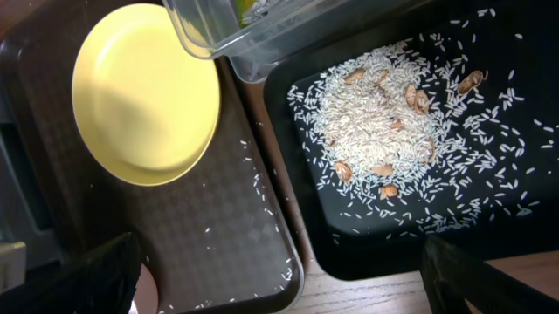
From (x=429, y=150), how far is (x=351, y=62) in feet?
0.33

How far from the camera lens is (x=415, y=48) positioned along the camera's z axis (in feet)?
0.76

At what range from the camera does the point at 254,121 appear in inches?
11.06

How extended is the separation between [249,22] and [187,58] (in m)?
0.09

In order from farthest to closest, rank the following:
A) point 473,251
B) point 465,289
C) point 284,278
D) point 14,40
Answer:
1. point 14,40
2. point 284,278
3. point 473,251
4. point 465,289

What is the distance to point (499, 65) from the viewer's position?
217 millimetres

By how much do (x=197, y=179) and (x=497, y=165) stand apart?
27.5 cm

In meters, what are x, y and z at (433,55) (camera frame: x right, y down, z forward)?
(0.127, -0.082, 0.228)

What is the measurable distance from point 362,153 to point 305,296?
158 mm

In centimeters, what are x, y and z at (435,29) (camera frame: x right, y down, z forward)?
(12.7, -10.2, 22.5)

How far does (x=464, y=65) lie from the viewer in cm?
22.3

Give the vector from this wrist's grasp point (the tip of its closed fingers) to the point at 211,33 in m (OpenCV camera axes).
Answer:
(-0.049, -0.127, 0.117)

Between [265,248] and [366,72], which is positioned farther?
[265,248]

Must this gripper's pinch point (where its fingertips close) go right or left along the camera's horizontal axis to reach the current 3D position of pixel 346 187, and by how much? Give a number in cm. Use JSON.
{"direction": "right", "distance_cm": 6.4}

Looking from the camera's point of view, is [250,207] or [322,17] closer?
[322,17]

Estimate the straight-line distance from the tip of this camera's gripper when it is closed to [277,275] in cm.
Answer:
21.7

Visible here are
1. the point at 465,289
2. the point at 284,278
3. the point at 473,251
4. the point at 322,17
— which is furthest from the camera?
the point at 284,278

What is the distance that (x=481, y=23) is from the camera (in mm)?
216

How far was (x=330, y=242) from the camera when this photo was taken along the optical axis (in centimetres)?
27.0

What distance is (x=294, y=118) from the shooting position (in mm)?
269

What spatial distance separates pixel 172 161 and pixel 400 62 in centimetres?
24.6

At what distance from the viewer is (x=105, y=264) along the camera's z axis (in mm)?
77

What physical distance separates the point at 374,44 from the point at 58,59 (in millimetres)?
364

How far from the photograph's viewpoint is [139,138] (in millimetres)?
321

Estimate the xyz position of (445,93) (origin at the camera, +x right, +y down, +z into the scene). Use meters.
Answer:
(0.137, -0.051, 0.229)

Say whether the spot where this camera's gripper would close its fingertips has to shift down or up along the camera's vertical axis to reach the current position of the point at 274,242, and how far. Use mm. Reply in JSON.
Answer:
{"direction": "down", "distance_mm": 54}

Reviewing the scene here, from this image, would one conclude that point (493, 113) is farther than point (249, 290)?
No
